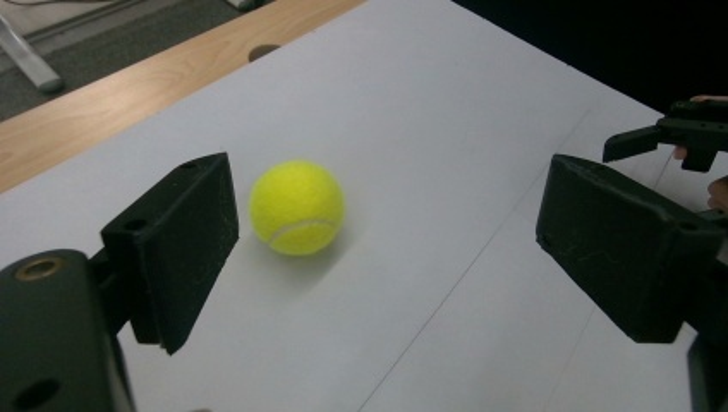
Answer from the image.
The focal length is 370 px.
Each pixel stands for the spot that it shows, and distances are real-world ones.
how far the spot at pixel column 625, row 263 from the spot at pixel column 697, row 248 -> 0.5 in or so.
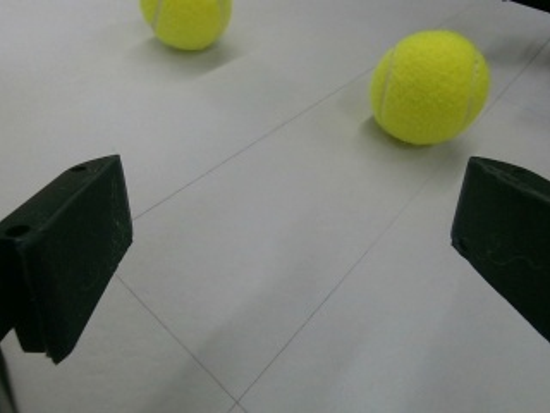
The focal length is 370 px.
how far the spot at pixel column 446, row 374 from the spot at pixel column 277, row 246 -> 3.4 in or so.
